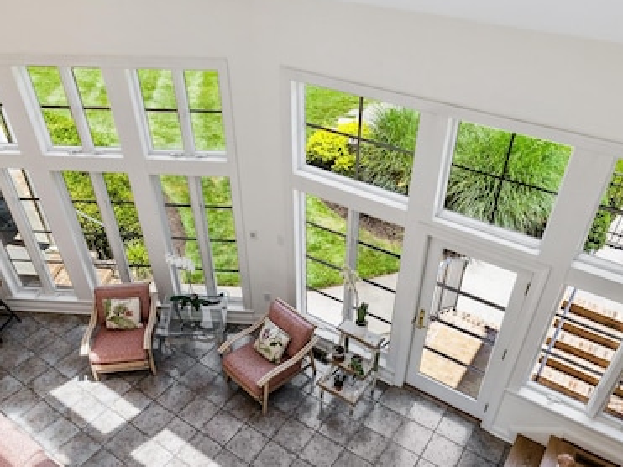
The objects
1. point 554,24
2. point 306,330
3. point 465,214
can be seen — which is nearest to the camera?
point 554,24

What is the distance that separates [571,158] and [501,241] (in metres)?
0.94

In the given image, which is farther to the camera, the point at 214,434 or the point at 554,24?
the point at 214,434

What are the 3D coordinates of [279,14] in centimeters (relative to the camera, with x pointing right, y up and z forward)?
(-26, 180, 464)

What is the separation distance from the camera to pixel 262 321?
619 centimetres

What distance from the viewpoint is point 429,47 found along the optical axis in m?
4.08

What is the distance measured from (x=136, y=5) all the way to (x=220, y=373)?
389cm

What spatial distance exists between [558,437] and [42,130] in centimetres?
608

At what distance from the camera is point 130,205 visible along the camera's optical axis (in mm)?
6422

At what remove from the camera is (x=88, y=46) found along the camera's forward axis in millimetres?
5053

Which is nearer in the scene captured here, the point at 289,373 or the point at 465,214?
the point at 465,214

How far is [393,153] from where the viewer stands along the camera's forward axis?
4.98 m

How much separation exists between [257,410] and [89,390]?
1.92 metres

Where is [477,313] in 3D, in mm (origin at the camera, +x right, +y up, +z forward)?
(1635, -790, 5336)

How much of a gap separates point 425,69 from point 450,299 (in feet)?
7.59

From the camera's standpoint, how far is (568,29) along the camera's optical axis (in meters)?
3.44

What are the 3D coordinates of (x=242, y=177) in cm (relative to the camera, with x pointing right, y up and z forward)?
(-71, 57, 572)

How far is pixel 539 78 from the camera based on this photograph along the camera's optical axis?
12.3 feet

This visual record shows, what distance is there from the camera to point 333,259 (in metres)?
6.09

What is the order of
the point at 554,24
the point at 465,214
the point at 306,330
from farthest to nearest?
the point at 306,330, the point at 465,214, the point at 554,24

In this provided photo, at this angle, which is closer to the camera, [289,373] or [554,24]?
[554,24]

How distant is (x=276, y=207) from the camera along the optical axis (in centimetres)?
582

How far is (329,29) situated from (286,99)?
0.81 metres
